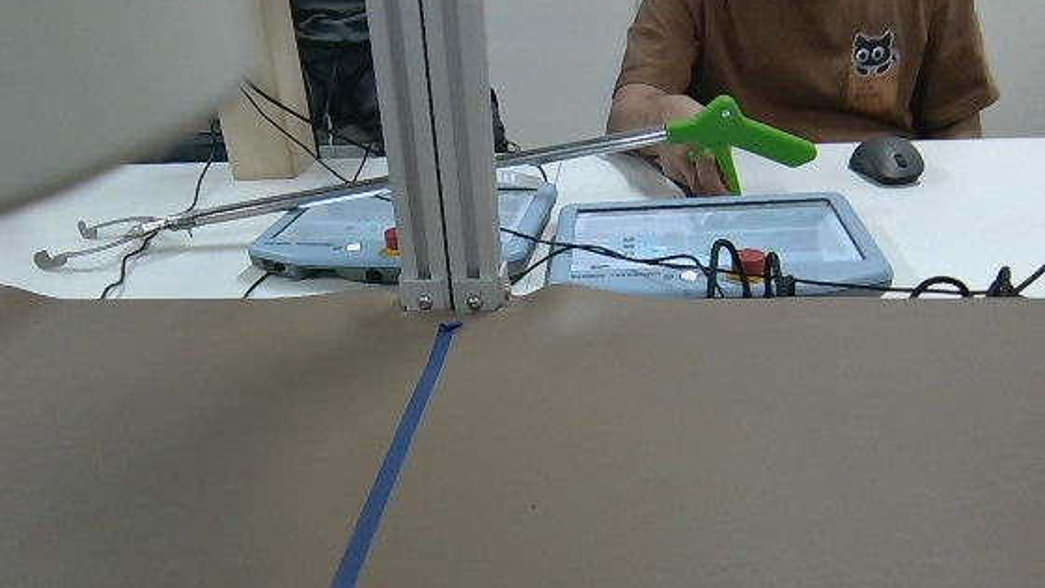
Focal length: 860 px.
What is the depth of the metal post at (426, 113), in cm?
50.2
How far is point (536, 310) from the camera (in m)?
0.560
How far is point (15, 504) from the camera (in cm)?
41.9
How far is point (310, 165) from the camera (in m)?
1.260
